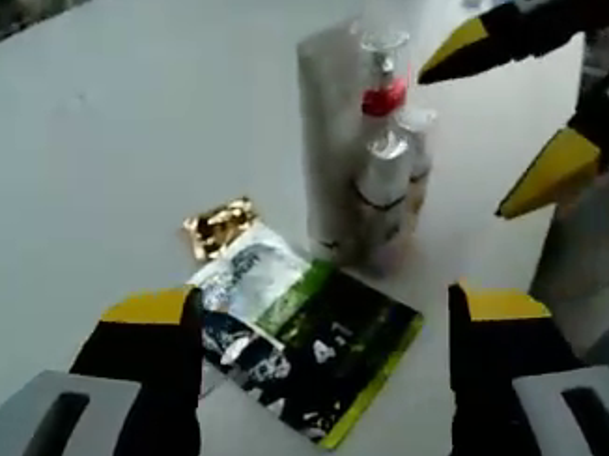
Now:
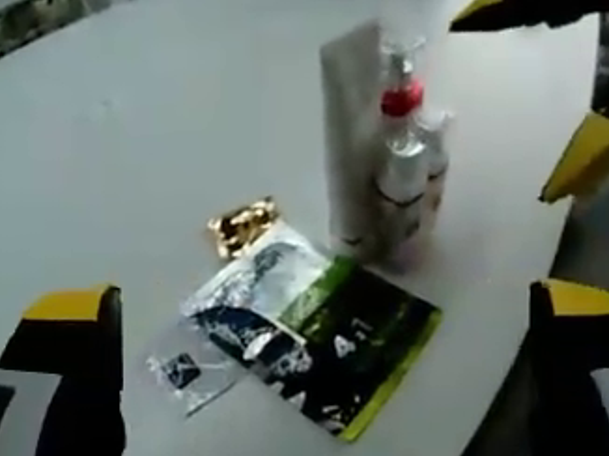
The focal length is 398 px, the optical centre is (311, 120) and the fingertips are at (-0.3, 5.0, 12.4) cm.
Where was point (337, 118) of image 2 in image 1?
[315, 117]
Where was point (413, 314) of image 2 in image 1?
[394, 319]
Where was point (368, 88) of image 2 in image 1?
[348, 87]
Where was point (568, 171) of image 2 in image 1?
[532, 187]
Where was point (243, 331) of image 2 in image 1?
[220, 335]
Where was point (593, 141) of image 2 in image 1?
[564, 157]
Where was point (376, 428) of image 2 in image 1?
[356, 436]
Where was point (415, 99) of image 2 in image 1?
[397, 99]
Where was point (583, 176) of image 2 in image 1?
[549, 194]
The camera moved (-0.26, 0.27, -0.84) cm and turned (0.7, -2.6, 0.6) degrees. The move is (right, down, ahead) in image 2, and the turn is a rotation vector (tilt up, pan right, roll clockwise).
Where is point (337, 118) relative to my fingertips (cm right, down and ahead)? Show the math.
In image 1: (315, 117)
Lens distortion: small
With the camera's turn undone = (315, 117) rotated by (-0.7, 2.6, -0.6) degrees = (333, 122)
Parallax in x = 333 - 337 = -4 px, too small to triangulate
Depth by eye ≈ 21.6 cm
Right of the camera = (x - centre x) * depth / focal length = (337 - 311) * 21.6 / 398 = 1.4 cm
Down from the camera = (y - centre y) * depth / focal length = (118 - 120) * 21.6 / 398 = -0.1 cm
Offset = (right, down, depth) - fingertips = (1.4, -0.1, 21.6) - (-0.3, 5.0, 12.4) = (1.7, -5.1, 9.2) cm
Is that point where the fingertips would close? no
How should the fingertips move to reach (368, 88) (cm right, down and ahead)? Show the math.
In image 1: (348, 87)
Lens distortion: small
With the camera's turn undone = (348, 87) rotated by (-0.7, 2.6, -0.6) degrees = (366, 91)
Parallax in y = 91 - 88 = 3 px, too small to triangulate
Depth by eye ≈ 22.7 cm
Right of the camera = (x - centre x) * depth / focal length = (368 - 311) * 22.7 / 398 = 3.3 cm
Down from the camera = (y - centre y) * depth / focal length = (88 - 120) * 22.7 / 398 = -1.8 cm
Offset = (right, down, depth) - fingertips = (3.3, -1.8, 22.7) - (-0.3, 5.0, 12.4) = (3.6, -6.8, 10.3) cm
Is that point where the fingertips would close? no
